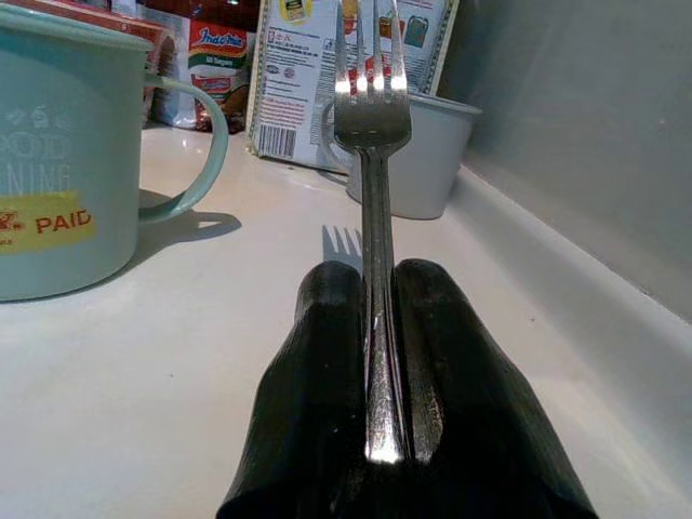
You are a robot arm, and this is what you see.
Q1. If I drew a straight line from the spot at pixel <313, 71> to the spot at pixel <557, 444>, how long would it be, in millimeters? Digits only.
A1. 331

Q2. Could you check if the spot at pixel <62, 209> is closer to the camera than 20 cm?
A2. Yep.

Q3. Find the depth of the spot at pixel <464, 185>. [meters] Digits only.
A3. 0.324

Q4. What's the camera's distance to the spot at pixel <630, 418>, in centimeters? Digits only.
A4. 14.3

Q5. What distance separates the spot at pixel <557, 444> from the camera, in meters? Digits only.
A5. 0.061

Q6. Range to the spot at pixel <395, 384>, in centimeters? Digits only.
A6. 7.7

